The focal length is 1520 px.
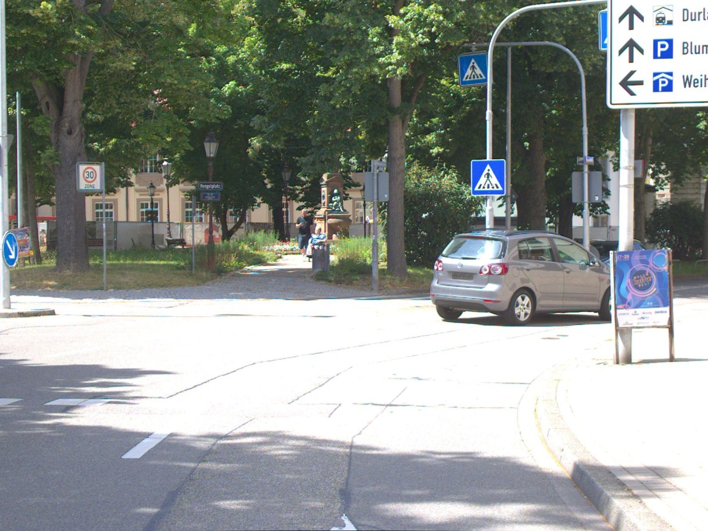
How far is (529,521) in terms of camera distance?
825 cm

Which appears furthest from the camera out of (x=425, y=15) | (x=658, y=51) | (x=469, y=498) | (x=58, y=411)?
(x=425, y=15)

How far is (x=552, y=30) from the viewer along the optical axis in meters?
40.2

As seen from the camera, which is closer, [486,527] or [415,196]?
[486,527]

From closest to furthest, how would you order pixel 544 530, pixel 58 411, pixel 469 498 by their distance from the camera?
1. pixel 544 530
2. pixel 469 498
3. pixel 58 411

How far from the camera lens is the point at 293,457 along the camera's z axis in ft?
34.7

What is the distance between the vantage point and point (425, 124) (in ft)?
138

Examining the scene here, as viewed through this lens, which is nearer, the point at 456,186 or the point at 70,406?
the point at 70,406

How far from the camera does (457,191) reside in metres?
47.2

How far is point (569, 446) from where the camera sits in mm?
10513

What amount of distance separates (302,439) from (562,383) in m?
4.49

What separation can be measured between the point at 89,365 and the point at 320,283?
22039 millimetres

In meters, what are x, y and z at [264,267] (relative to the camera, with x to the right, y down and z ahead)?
(-2.71, 0.05, 45.98)

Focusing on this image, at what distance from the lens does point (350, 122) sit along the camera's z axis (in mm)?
40386

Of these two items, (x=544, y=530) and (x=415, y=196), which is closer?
(x=544, y=530)

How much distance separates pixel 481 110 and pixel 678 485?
4062cm

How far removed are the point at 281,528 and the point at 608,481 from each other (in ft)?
6.86

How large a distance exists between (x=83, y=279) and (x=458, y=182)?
15.2 metres

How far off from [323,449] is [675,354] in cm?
840

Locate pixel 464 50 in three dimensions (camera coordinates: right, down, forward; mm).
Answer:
(3036, -5851, 41613)

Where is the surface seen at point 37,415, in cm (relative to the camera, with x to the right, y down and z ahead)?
(-269, 127, 1282)

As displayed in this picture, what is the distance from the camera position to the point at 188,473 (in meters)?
9.94

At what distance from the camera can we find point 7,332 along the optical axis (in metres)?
23.5
